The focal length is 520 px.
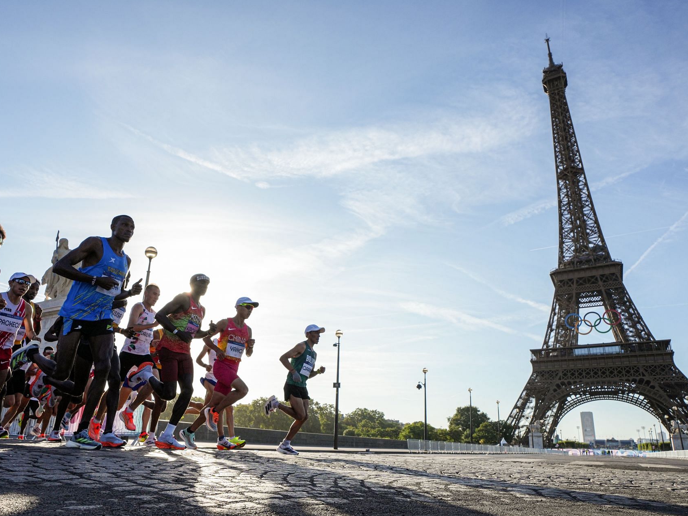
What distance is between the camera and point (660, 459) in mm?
20027

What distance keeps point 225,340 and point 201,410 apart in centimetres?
167

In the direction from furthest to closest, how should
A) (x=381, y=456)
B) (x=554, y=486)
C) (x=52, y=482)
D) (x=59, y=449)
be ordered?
(x=381, y=456)
(x=59, y=449)
(x=554, y=486)
(x=52, y=482)

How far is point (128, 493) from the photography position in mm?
2802

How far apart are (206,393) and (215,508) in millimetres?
7907

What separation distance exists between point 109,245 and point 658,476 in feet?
24.4

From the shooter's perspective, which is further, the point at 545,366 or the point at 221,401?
the point at 545,366

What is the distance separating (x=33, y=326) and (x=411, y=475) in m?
5.99

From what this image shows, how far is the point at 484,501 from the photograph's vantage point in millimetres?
3407

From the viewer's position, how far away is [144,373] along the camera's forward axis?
7.58m

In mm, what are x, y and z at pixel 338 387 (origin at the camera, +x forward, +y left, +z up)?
(26919, 282, -6666)

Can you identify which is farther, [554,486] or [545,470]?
[545,470]

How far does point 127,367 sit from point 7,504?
601cm

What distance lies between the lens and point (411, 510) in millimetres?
2839

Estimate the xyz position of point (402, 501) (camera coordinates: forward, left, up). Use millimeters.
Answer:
(3199, -364, -1501)

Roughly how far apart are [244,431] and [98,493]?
1975cm

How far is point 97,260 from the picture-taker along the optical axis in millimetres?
5559

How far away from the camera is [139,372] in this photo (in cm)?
780

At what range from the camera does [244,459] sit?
6.03m

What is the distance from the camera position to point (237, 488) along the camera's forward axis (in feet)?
10.8

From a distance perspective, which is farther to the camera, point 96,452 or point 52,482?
point 96,452

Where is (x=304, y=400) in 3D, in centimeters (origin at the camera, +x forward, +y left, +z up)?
(909, 68, -249)

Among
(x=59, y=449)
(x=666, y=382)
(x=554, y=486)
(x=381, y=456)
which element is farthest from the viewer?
(x=666, y=382)
